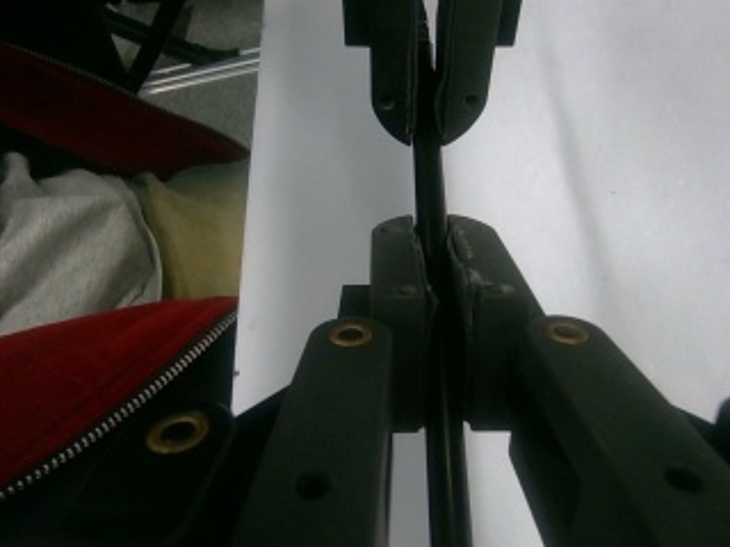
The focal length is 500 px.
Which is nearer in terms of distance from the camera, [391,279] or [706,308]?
[391,279]

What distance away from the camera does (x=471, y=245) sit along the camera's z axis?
0.09 m

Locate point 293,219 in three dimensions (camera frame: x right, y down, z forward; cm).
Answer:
(-3.1, -2.3, 21.8)

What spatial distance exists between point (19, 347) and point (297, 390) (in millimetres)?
158

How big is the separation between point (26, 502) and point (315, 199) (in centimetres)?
14.8

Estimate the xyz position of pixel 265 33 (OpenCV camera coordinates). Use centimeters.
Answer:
(-5.4, -13.2, 27.5)

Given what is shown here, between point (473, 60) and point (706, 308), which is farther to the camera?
point (706, 308)

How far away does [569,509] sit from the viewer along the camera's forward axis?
0.06 metres

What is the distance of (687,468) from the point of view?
0.151 feet

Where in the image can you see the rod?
(427, 190)

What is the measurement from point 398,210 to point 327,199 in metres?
0.03

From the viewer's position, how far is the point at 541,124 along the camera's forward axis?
0.680 feet

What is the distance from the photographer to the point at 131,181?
33.1cm

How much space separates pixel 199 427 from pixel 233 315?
168 mm

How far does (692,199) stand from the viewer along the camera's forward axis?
17.8 cm

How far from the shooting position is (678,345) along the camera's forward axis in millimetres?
159

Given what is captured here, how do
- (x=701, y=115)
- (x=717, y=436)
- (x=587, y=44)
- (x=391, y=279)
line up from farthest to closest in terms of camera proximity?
1. (x=587, y=44)
2. (x=701, y=115)
3. (x=391, y=279)
4. (x=717, y=436)

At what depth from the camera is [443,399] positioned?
0.08 meters
